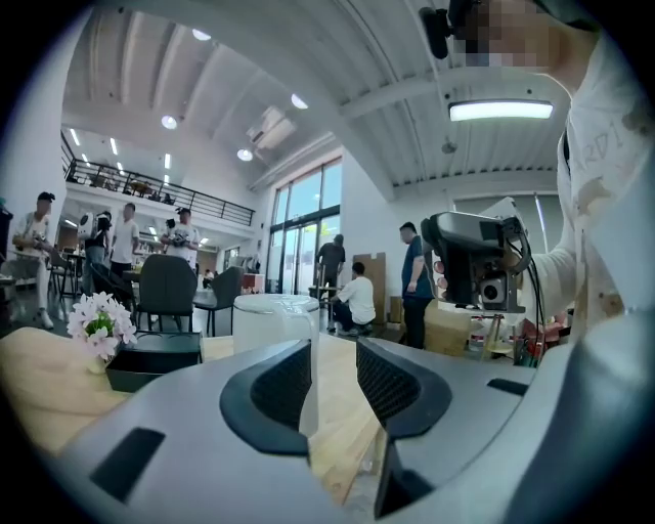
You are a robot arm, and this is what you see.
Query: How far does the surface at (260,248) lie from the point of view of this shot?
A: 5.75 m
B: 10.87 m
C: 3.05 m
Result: A
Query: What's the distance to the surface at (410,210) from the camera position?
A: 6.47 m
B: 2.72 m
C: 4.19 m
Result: B
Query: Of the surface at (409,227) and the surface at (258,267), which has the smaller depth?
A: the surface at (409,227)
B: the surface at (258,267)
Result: A
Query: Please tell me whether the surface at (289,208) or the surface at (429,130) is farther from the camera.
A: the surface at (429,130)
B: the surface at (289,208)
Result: B
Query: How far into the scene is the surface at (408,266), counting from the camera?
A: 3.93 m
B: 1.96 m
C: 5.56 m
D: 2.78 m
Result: B
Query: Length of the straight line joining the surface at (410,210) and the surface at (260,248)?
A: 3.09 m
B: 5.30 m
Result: B
